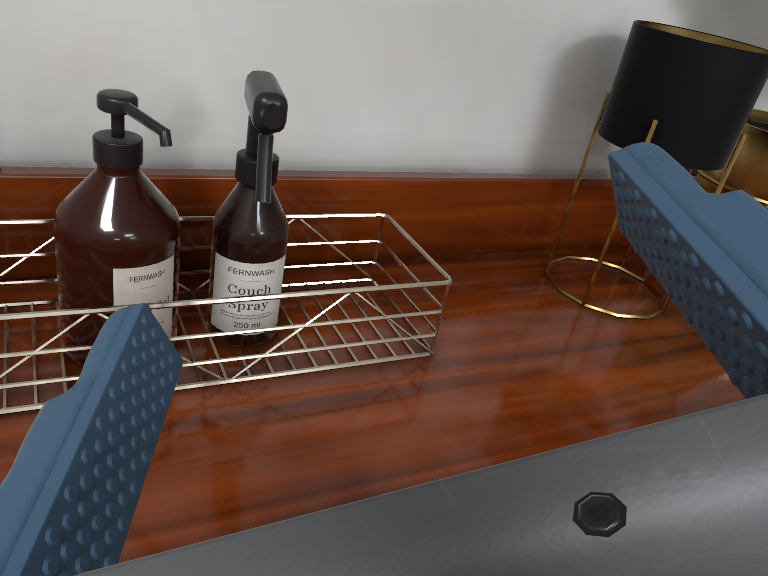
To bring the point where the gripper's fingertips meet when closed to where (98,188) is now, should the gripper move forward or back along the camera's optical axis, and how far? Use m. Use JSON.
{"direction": "forward", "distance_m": 0.258}

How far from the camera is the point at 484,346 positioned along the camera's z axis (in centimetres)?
58.3

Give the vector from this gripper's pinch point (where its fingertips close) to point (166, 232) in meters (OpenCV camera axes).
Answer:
(-0.142, -0.031, 0.277)

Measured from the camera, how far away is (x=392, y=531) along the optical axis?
6.5cm

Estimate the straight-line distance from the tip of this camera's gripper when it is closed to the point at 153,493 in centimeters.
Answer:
29.0

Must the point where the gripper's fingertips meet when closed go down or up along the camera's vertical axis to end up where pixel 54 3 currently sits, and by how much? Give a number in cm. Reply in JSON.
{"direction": "up", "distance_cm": 19.8}

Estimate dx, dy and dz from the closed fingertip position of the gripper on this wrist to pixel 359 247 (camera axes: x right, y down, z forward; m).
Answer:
(-0.024, -0.036, 0.517)

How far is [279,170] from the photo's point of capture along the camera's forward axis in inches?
23.86

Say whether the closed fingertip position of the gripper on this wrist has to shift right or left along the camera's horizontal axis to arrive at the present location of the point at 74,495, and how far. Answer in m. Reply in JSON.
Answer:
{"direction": "left", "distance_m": 0.052}

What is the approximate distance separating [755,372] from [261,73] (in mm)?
406

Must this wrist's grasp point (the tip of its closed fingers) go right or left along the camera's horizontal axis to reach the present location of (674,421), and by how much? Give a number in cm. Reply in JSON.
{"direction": "right", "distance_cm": 3.0}

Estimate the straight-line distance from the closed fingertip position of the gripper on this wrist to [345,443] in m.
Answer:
0.312

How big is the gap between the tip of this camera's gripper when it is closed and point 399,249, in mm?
542

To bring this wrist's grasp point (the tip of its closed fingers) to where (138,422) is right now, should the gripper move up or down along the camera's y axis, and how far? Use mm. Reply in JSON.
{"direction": "down", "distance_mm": 34}

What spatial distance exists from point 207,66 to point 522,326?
0.364 meters

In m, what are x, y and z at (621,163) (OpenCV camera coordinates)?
(0.049, -0.026, 0.136)

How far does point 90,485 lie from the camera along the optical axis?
11.7 centimetres

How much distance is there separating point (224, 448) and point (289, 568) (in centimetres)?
37.4

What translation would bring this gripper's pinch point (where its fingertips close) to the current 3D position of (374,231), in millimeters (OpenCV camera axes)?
(-8, -52, 514)

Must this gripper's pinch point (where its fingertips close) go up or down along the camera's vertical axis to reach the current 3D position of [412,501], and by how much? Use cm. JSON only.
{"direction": "down", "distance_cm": 2.7}
